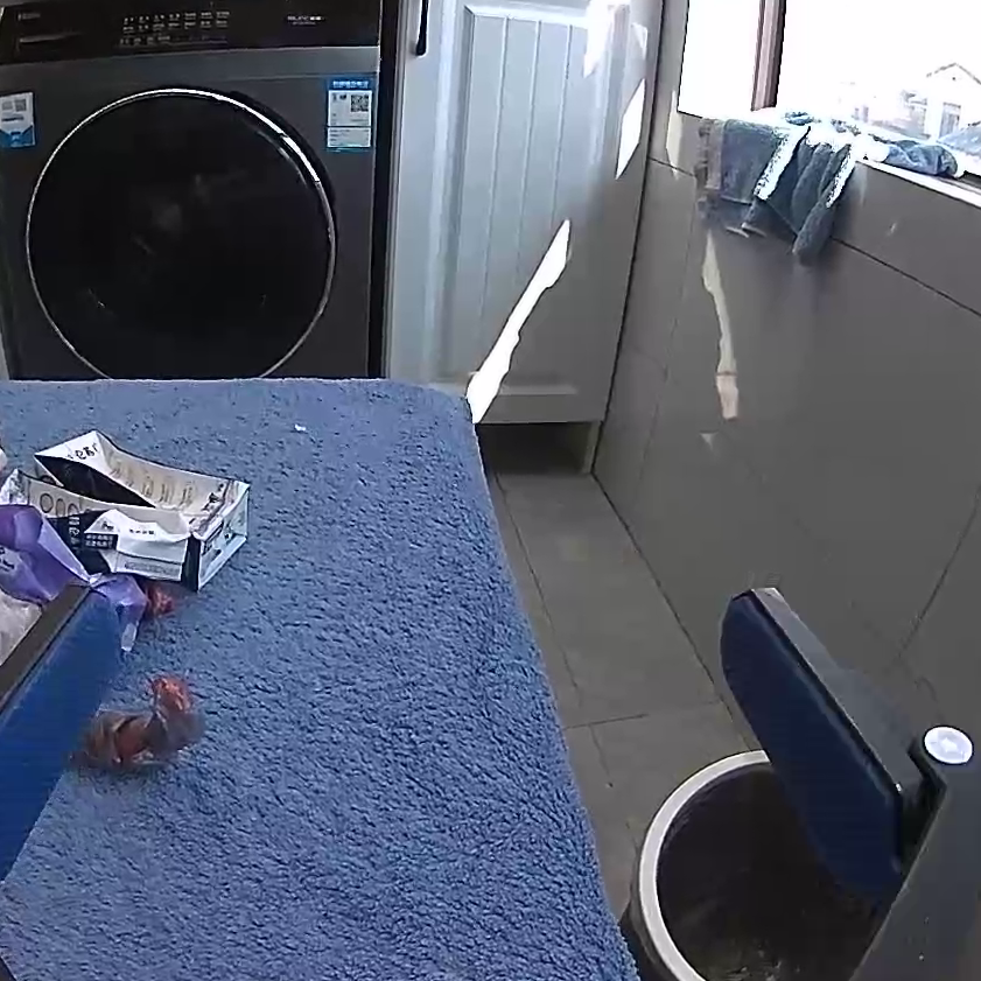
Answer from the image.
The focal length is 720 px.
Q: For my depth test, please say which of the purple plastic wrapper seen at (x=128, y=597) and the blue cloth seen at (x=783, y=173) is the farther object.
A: Ranking the purple plastic wrapper seen at (x=128, y=597) and the blue cloth seen at (x=783, y=173) by depth, the farther comes out as the blue cloth.
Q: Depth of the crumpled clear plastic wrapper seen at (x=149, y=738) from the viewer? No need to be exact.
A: Measured from the camera, the crumpled clear plastic wrapper seen at (x=149, y=738) is 237 millimetres away.
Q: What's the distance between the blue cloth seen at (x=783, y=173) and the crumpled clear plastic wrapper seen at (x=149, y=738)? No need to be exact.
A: The Euclidean distance from the blue cloth seen at (x=783, y=173) to the crumpled clear plastic wrapper seen at (x=149, y=738) measures 767 millimetres.
